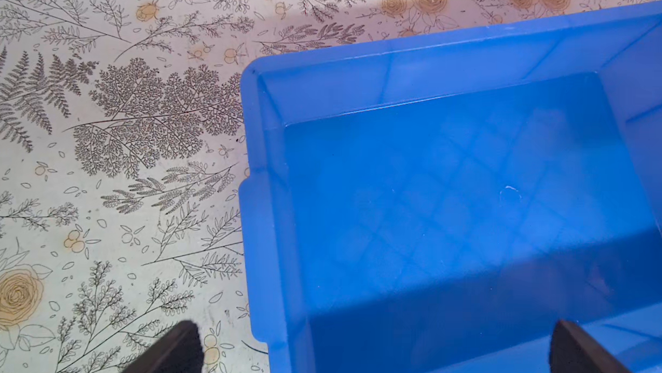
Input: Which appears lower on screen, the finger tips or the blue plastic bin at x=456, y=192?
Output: the finger tips
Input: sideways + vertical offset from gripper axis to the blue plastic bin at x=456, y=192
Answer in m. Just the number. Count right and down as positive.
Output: 0.075, 0.108
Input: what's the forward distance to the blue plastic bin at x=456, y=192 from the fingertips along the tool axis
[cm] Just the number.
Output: 21.4
